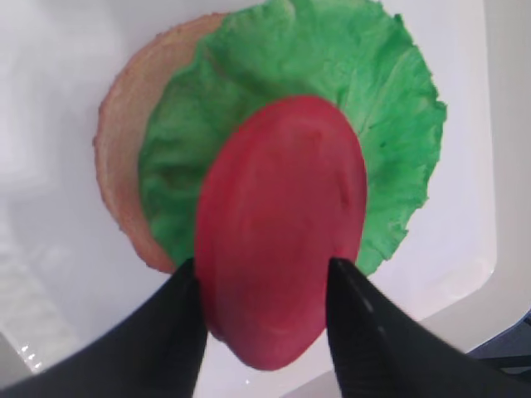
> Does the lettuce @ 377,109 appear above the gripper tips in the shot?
Yes.
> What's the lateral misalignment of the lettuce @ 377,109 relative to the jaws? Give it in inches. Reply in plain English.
Lining my fingers up with the lettuce @ 377,109 takes a sideways move of 1.5 inches to the right.
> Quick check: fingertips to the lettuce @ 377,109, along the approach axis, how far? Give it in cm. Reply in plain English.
Counting only the direction the gripper points, the lettuce @ 377,109 is ahead of the jaw tips by 3.8 centimeters.
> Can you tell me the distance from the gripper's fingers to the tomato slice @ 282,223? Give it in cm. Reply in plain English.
Distance from the claw tips to the tomato slice @ 282,223 is estimated at 1.8 centimeters.
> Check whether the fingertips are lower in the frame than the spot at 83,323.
No.
